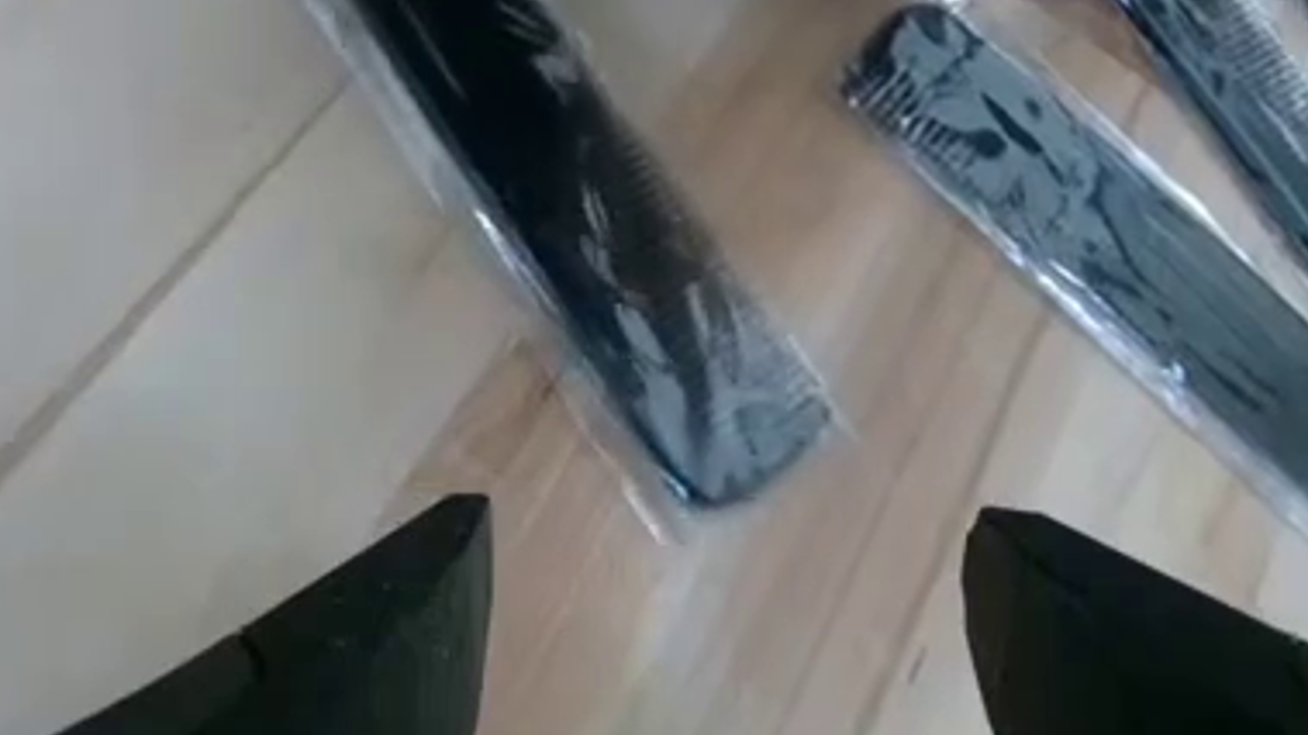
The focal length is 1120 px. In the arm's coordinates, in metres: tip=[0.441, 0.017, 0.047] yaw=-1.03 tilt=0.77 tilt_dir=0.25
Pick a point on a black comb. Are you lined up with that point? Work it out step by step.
Black comb: pixel (1130, 260)
Going straight down, the gripper lands at: (588, 619)
Gap right in the image ≈ 0.102 m
Gap up in the image ≈ 0.068 m
Image right, in the arm's axes = (cos(yaw), sin(yaw)) = (cos(-1.03), sin(-1.03)) = (0.515, -0.857)
Image up, in the arm's axes = (-sin(yaw), cos(yaw)) = (0.857, 0.515)
Move = gap right × image right + gap up × image up = 0.102 × (0.515, -0.857) + 0.068 × (0.857, 0.515) = (0.111, -0.052) m
Goal = tip + move = (0.441, 0.017) + (0.111, -0.052) = (0.552, -0.035) m
Distance to move = √(0.111² + (-0.052)²) = 0.123 m
Lined up (within 0.02 m)? 0.123 ≥ 0.02, so no
